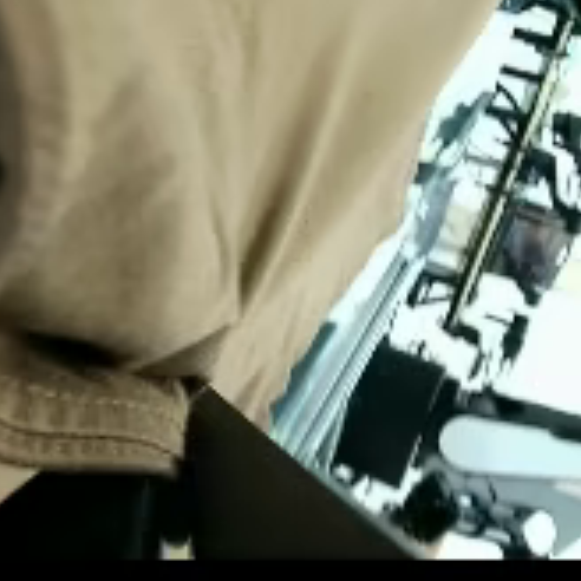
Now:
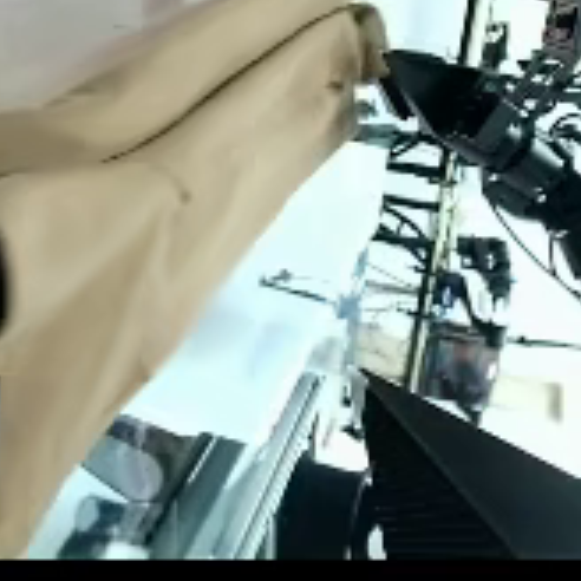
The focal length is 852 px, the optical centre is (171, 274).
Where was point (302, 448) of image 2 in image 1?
[383, 331]
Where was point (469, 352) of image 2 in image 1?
[541, 233]
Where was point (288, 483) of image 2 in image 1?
[366, 366]
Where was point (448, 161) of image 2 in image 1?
[561, 30]
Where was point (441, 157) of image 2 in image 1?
[554, 26]
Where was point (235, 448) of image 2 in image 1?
[326, 331]
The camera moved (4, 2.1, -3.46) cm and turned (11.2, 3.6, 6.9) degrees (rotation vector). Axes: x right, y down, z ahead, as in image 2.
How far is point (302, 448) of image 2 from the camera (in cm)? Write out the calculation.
Match in image 1: (383, 331)
Lens distortion: small
Corrected for the turn = (383, 331) rotated by (-11.2, -3.6, -6.9) degrees = (348, 477)
Shift in x = 348 − 302 = 46 px
Pixels from centre = 348 − 171 = 177 px
Depth = (focal length × move right − pixels from centre × move ahead) / shift = (852 × 4 − 177 × (-3.46)) / 46 = (3408 − (-612.42)) / 46 = 4020.42 / 46 = 87.4 cm
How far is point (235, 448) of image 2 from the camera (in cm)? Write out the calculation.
Match in image 1: (326, 331)
Lens distortion: small
Corrected for the turn = (326, 331) rotated by (-11.2, -3.6, -6.9) degrees = (291, 484)
Shift in x = 291 − 235 = 56 px
Pixels from centre = 291 − 171 = 120 px
Depth = (focal length × move right − pixels from centre × move ahead) / shift = (852 × 4 − 120 × (-3.46)) / 56 = (3408 − (-415.2)) / 56 = 3823.2 / 56 = 68.3 cm
